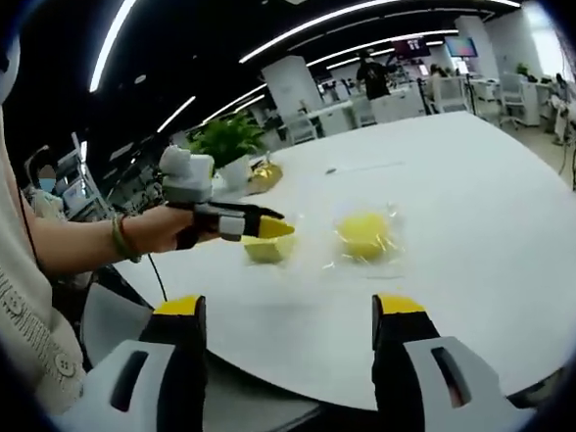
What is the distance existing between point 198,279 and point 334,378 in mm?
375

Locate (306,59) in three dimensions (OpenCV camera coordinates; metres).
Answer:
(0.492, -4.217, 4.401)

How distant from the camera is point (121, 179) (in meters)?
4.343

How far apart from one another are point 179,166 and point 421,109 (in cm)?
350.2

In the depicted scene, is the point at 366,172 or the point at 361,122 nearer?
the point at 366,172

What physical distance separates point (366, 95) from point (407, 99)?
0.634m

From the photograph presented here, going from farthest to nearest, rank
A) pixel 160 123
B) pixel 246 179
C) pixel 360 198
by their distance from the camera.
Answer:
pixel 160 123
pixel 246 179
pixel 360 198

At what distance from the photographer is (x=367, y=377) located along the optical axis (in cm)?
15.5

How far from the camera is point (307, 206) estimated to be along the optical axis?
20.92 inches

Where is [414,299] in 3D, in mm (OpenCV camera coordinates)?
(157, 105, 207)

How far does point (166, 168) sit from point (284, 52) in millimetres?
5776

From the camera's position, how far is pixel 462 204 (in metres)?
0.282

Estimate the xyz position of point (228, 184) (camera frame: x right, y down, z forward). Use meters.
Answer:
(-0.277, -0.145, 0.932)

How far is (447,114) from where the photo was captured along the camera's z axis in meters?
0.752

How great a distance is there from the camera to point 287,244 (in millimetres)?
403

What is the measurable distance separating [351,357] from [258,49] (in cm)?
492.5

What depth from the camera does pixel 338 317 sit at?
23.9 centimetres

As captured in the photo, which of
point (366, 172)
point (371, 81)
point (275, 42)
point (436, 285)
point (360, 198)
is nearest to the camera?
point (436, 285)

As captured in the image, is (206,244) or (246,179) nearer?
(206,244)

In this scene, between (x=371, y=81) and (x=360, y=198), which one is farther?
(x=371, y=81)

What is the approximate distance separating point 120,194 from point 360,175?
6158mm

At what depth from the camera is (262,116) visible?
5.081 meters

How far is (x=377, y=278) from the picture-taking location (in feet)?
0.861
